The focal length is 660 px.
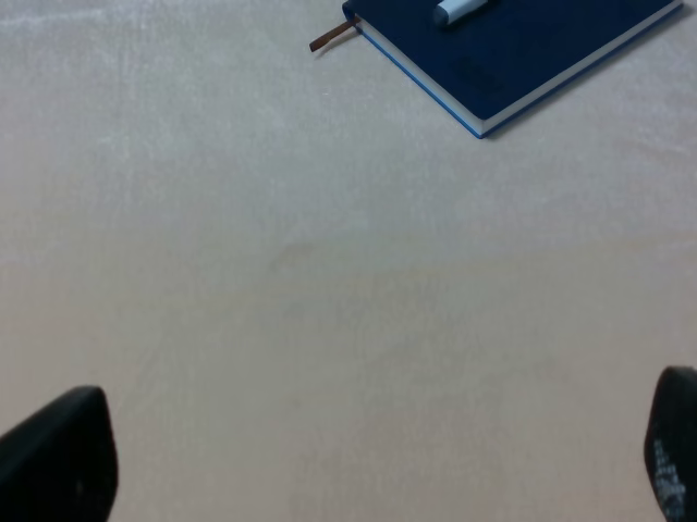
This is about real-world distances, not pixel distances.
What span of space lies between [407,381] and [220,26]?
0.300 meters

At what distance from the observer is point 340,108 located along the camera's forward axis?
449 mm

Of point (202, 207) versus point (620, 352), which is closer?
point (620, 352)

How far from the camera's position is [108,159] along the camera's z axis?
42.8cm

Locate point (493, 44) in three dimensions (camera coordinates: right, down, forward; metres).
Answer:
(0.102, -0.148, 0.463)

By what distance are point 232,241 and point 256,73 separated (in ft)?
0.456

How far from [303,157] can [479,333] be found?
0.525 ft

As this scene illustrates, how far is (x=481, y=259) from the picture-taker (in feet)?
1.277

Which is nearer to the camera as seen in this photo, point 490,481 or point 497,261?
point 490,481

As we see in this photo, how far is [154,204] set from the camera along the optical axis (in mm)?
410

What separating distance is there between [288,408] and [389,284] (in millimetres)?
91

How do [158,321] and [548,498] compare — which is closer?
[548,498]

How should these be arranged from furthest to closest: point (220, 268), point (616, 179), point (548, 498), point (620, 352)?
point (616, 179), point (220, 268), point (620, 352), point (548, 498)

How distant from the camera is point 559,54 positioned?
0.458 meters

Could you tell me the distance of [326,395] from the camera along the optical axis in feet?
1.143

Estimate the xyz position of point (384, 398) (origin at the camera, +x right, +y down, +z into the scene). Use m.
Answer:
(0.020, 0.074, 0.347)

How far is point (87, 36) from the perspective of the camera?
485mm

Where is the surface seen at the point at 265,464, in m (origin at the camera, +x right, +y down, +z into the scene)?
(-0.041, 0.103, 0.330)

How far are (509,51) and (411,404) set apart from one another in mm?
258

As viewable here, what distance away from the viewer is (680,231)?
399 mm

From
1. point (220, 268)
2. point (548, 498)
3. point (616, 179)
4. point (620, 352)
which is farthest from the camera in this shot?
point (616, 179)

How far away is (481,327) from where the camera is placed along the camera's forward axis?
367 mm

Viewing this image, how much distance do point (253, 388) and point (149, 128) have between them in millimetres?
197
